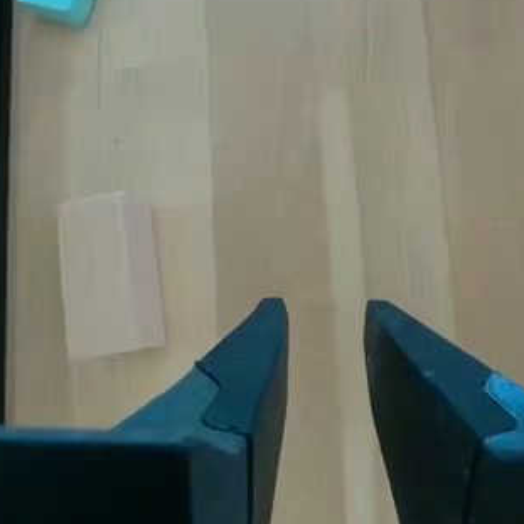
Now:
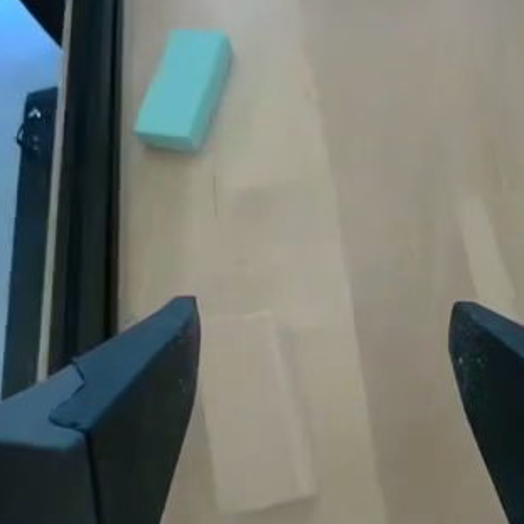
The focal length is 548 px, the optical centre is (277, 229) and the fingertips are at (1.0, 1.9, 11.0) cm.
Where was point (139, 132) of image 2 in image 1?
[21, 2]
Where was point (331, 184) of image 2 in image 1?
[206, 67]
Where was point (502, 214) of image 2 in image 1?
[361, 109]
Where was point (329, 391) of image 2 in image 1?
[183, 262]
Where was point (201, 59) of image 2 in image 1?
out of view
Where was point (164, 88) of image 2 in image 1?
out of view
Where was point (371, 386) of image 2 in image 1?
[220, 260]
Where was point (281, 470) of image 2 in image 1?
[135, 325]
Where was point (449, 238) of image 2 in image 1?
[307, 129]
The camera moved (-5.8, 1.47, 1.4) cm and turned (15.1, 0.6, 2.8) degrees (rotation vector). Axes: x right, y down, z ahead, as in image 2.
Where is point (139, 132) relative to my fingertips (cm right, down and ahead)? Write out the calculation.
Match in image 1: (21, 2)
Lens distortion: small
Without the rotation = (21, 2) rotated by (-15.1, -0.6, -2.8) degrees = (24, 169)
Shift in x = 24 - 139 = -115 px
Pixels from centre = 24 - 277 = -253 px
Depth = (focal length × move right - pixels from centre × move ahead) / shift = (548 × (-5.8) - (-253) × 1.4) / (-115) = (-3178.4 - (-354.2)) / (-115) = -2824.2 / (-115) = 24.6 cm
Right of the camera = (x - centre x) × depth / focal length = (139 - 277) × 24.6 / 548 = -6.2 cm
Down from the camera = (y - centre y) × depth / focal length = (132 - 229) × 24.6 / 548 = -4.4 cm
Offset = (right, down, depth) - fingertips = (-6.2, -4.4, 24.6) - (1.0, 1.9, 11.0) = (-7.2, -6.3, 13.6) cm
Between the fingers? no
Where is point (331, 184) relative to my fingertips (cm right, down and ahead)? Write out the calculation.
Match in image 1: (206, 67)
Lens distortion: small
Without the rotation = (206, 67) rotated by (-15.1, -0.6, -2.8) degrees = (199, 219)
Shift in x = 199 - 331 = -132 px
Pixels from centre = 199 - 277 = -78 px
Depth = (focal length × move right - pixels from centre × move ahead) / shift = (548 × (-5.8) - (-78) × 1.4) / (-132) = (-3178.4 - (-109.2)) / (-132) = -3069.2 / (-132) = 23.3 cm
Right of the camera = (x - centre x) × depth / focal length = (331 - 277) × 23.3 / 548 = 2.3 cm
Down from the camera = (y - centre y) × depth / focal length = (184 - 229) × 23.3 / 548 = -1.9 cm
Offset = (right, down, depth) - fingertips = (2.3, -1.9, 23.3) - (1.0, 1.9, 11.0) = (1.3, -3.8, 12.3) cm
Between the fingers? no
